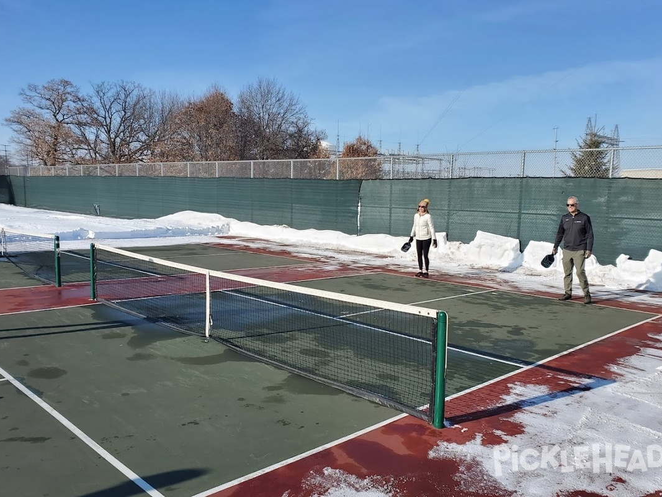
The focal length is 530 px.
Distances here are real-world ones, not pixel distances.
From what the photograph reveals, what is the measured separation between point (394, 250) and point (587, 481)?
13.9 m

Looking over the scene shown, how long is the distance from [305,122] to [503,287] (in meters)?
34.9

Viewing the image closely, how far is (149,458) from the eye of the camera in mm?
3979

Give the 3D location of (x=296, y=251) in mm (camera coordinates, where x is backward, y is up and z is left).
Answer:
(-18517, -97, 1207)

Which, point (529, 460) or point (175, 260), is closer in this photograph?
point (529, 460)

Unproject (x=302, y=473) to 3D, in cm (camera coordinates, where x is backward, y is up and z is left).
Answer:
(-379, -160, 20)

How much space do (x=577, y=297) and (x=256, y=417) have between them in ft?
27.3

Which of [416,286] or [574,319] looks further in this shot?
[416,286]

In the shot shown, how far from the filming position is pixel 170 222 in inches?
1007

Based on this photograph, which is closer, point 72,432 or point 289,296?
point 72,432

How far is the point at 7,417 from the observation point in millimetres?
4667

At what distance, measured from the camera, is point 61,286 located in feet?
35.5

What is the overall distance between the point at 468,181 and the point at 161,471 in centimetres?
1460

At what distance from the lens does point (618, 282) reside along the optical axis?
1243 cm

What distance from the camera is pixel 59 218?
2954 centimetres

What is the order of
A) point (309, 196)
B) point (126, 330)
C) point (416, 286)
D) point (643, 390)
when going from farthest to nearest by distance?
point (309, 196) → point (416, 286) → point (126, 330) → point (643, 390)

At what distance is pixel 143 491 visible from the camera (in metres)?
3.53

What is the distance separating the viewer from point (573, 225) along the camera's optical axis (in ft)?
32.9

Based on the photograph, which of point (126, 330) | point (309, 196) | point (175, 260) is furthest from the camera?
point (309, 196)

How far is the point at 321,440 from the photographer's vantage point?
4323 millimetres

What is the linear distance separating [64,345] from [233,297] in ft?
12.1

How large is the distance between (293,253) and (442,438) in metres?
13.8

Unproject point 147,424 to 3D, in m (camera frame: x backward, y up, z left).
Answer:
(-4.59, -1.50, 1.57)
